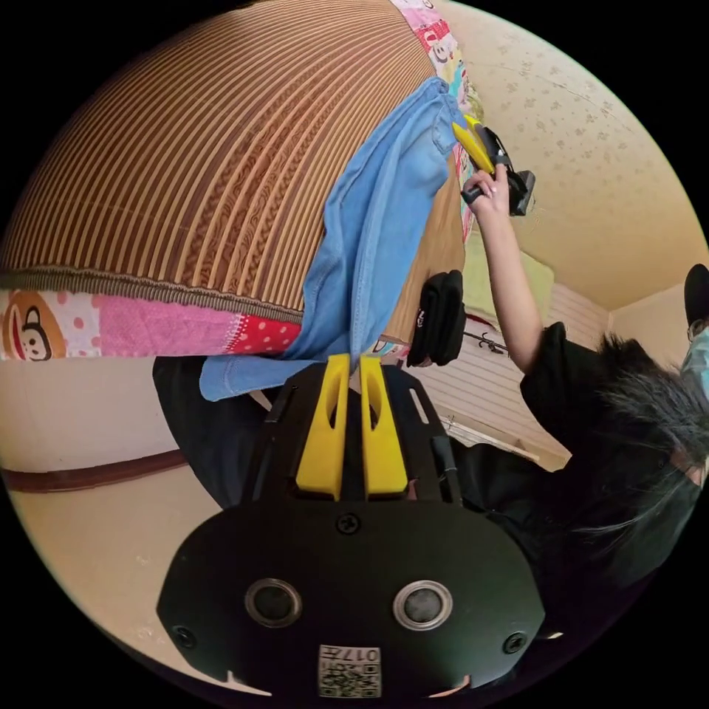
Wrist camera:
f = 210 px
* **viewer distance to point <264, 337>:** 7.5 inches
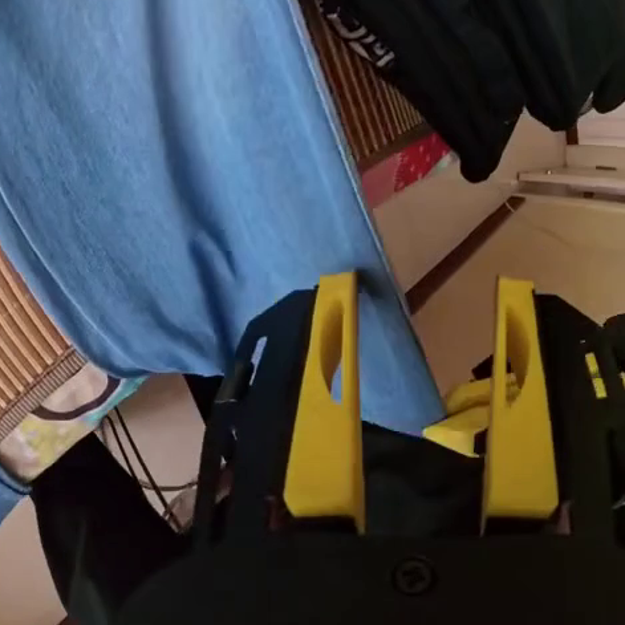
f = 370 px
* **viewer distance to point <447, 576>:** 1.8 inches
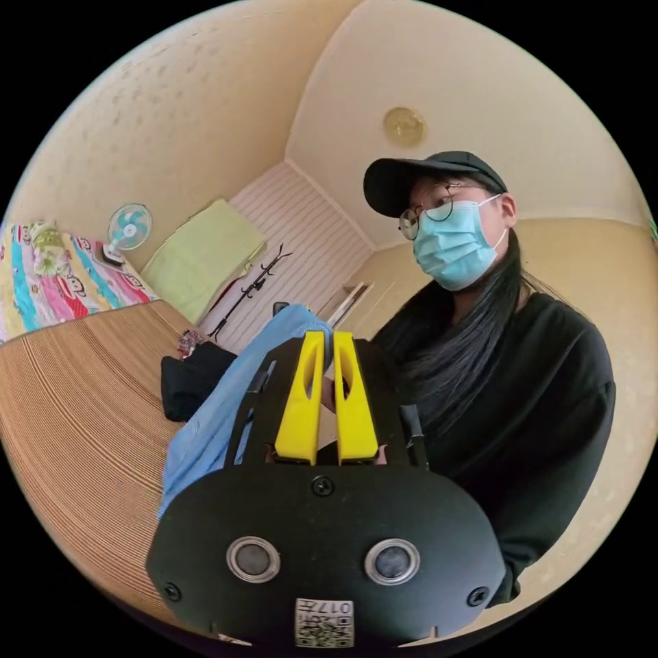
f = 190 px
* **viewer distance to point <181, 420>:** 22.7 inches
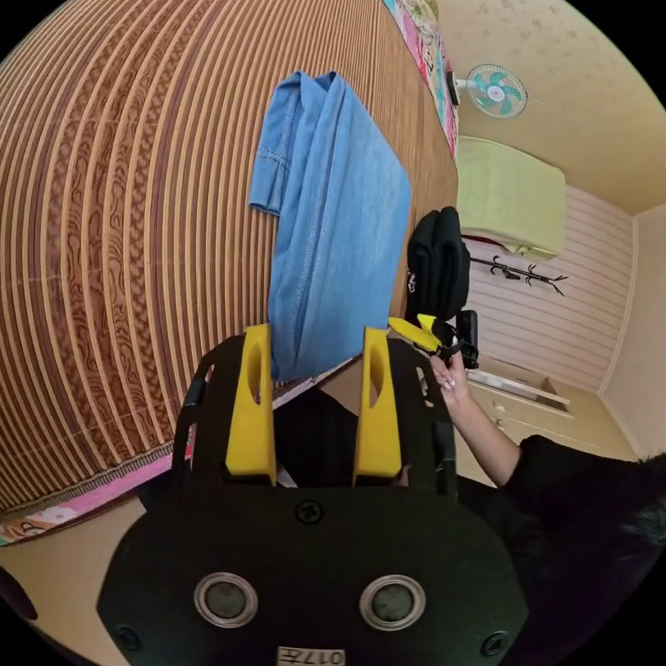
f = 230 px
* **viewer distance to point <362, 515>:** 1.8 inches
